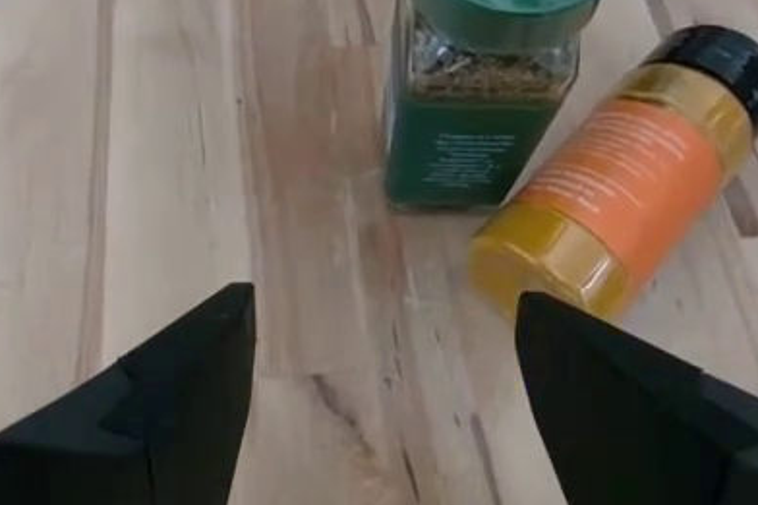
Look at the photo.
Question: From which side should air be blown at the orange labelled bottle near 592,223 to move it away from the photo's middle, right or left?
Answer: Left.

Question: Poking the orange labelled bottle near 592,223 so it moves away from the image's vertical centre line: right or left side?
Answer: Left.

